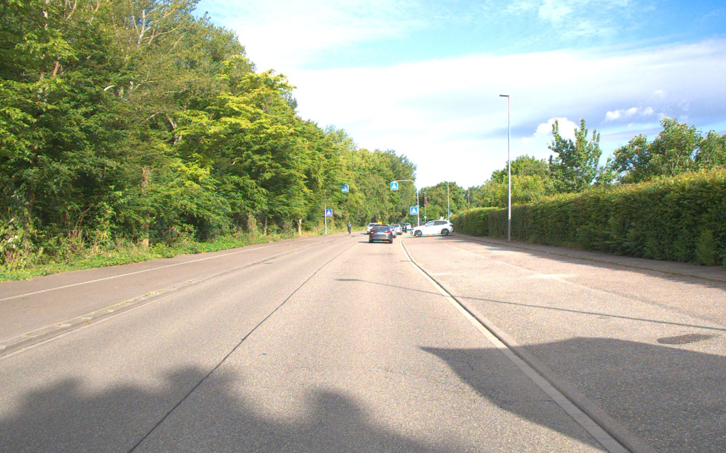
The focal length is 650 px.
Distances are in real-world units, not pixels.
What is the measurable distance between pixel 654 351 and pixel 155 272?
17.4 m

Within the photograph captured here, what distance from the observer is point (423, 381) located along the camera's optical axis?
6656 millimetres

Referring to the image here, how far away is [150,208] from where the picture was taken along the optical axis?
92.4 ft

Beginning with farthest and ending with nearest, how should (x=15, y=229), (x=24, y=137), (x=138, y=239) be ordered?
(x=138, y=239), (x=15, y=229), (x=24, y=137)

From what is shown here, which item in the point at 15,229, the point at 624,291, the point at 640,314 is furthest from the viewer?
the point at 15,229

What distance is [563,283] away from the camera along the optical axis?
14.9m

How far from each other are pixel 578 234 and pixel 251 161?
2479 cm

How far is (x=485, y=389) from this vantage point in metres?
6.32

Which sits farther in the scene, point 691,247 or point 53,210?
point 53,210

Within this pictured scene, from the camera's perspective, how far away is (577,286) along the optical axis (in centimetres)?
1402

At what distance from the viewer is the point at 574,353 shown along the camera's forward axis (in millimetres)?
7619

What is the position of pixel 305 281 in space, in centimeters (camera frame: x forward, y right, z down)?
(1794, -158, 144)

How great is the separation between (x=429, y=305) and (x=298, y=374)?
5.83 meters

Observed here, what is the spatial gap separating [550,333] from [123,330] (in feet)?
22.4

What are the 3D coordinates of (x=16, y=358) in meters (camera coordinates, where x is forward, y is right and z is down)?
(8.93, -4.72, 1.71)

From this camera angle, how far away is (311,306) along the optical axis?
1235 cm

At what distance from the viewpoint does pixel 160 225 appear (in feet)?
101

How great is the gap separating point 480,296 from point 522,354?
18.3ft

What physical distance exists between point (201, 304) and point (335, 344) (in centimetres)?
608

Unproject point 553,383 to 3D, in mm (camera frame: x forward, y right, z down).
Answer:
(6454, 1888, 1492)

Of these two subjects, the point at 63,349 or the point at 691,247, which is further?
the point at 691,247

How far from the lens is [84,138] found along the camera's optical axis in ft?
65.4

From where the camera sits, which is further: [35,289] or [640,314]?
[35,289]
